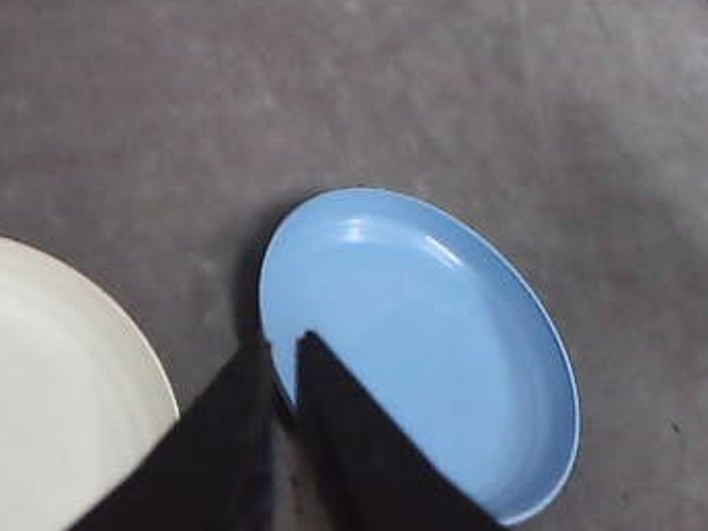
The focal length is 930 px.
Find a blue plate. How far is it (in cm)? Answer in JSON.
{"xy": [431, 320], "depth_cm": 54.3}
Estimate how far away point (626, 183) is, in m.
0.75
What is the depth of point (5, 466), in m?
0.39
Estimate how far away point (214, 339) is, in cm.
47.3
